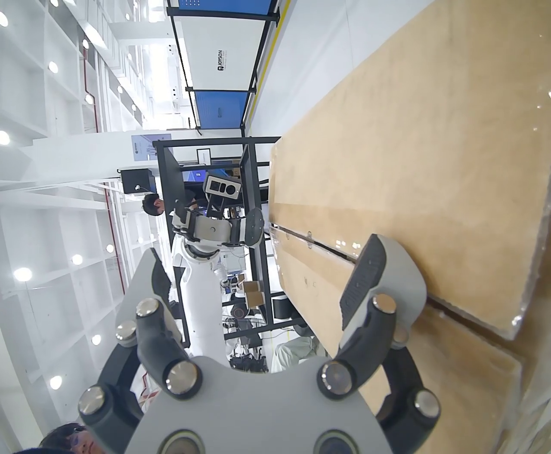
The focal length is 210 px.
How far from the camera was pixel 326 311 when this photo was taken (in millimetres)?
194

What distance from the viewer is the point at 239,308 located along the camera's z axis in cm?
143.1

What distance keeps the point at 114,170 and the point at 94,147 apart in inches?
17.65

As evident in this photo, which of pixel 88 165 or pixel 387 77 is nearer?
pixel 387 77

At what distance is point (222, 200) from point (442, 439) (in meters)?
0.372

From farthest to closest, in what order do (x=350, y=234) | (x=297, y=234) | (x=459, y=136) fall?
(x=297, y=234) > (x=350, y=234) > (x=459, y=136)

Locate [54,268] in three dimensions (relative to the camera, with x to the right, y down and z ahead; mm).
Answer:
(-3397, 620, 3103)

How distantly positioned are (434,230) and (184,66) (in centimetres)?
325.9

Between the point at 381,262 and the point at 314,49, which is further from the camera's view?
the point at 314,49

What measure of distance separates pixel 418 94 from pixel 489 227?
6.0 centimetres

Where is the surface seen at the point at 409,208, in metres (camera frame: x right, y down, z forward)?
(0.061, -0.009, 0.091)

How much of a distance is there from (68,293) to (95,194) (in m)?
2.002

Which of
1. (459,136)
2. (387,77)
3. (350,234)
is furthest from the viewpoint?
(350,234)

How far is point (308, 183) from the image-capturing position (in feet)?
0.644

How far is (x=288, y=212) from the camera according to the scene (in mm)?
264

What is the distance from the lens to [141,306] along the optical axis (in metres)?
0.076

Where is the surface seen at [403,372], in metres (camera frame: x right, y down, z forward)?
(0.046, 0.050, 0.070)

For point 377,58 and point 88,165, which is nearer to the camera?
point 377,58

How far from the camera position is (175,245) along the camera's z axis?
43.4 cm

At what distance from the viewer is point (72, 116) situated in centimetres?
352.8

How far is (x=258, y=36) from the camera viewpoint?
2111mm

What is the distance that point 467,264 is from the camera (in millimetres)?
69

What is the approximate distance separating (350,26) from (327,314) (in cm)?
155.3
